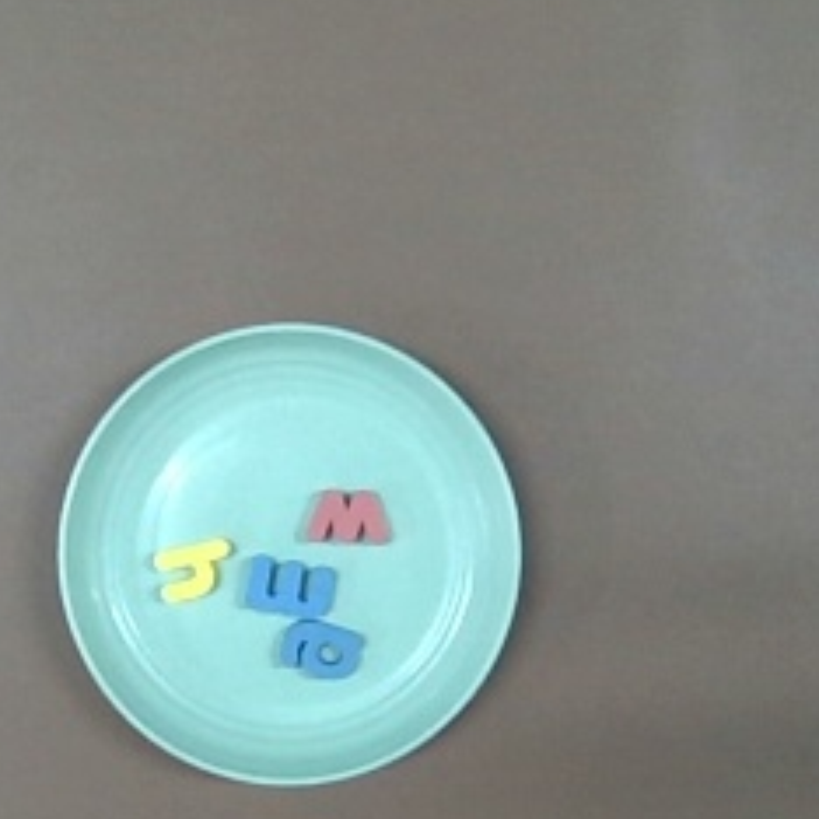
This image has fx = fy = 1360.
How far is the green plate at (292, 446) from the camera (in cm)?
59.1
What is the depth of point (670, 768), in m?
0.62
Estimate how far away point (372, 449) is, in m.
0.60
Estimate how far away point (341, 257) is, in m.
0.60
